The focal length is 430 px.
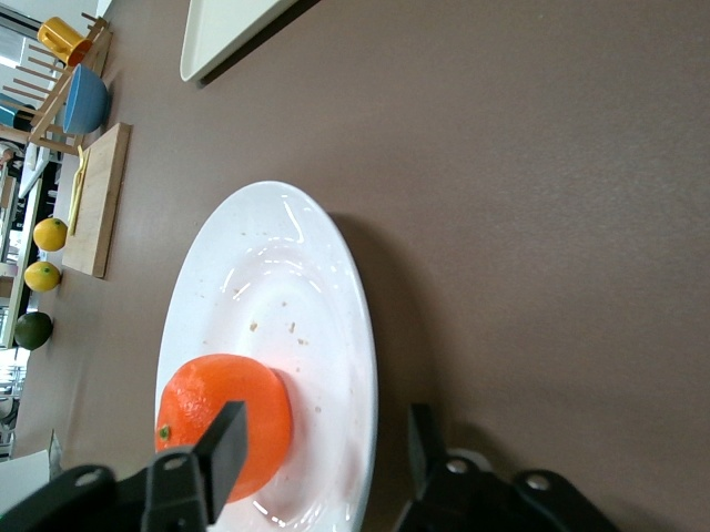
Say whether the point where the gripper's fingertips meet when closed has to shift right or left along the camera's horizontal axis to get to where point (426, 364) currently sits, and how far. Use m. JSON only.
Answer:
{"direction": "right", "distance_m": 0.038}

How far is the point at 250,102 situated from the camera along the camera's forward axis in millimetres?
336

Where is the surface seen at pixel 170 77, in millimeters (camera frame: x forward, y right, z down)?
(523, -230, -235)

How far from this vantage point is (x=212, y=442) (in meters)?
0.126

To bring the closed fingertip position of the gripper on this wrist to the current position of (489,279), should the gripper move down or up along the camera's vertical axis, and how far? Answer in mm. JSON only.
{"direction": "up", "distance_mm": 55}

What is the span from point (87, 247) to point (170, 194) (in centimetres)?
34.1

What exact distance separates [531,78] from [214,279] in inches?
8.93

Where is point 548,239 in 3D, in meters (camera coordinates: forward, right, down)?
(0.143, 0.064, -0.009)

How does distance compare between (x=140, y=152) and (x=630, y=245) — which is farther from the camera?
(x=140, y=152)

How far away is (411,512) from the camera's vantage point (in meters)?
0.089

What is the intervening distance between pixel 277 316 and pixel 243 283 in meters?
0.044

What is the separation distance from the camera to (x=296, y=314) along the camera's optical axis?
23.9 centimetres

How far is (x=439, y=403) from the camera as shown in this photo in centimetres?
16.5

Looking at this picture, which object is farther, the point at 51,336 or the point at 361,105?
the point at 51,336

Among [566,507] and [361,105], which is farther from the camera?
[361,105]

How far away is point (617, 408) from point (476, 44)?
14.7 cm

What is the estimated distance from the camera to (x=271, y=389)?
0.224m

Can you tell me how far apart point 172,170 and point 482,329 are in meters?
0.411

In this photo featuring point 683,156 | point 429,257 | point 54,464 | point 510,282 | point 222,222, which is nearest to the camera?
point 683,156

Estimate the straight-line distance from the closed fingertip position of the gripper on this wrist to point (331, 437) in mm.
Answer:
40

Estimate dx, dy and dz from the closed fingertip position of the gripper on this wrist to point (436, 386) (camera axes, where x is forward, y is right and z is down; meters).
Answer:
(0.004, 0.042, -0.013)

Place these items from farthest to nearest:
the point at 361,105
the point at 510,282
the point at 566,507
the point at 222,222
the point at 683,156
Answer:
the point at 222,222 > the point at 361,105 > the point at 510,282 > the point at 683,156 > the point at 566,507

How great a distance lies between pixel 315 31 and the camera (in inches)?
10.90

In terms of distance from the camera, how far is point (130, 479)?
0.375 ft

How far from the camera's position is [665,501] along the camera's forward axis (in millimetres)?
110

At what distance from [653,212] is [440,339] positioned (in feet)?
0.274

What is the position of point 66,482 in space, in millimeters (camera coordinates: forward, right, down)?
(103, -70, 52)
